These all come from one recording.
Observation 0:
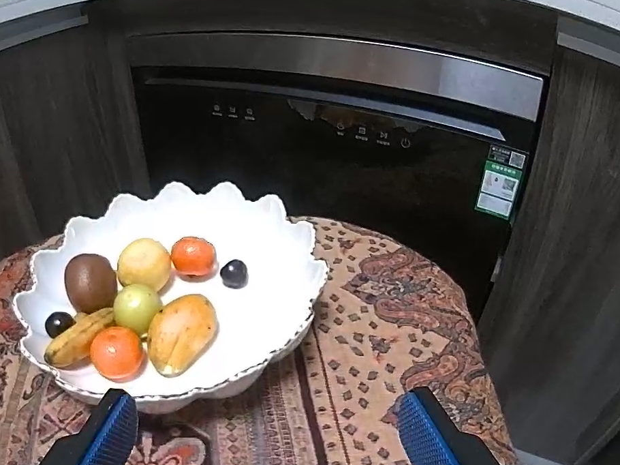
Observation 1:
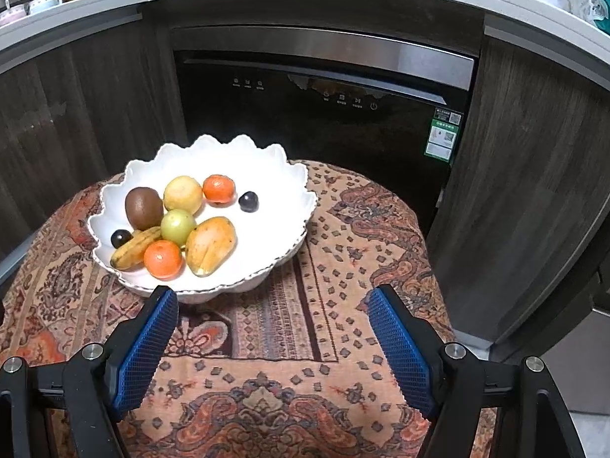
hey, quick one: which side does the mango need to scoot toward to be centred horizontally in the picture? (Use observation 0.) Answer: Right
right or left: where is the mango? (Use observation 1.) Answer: Left
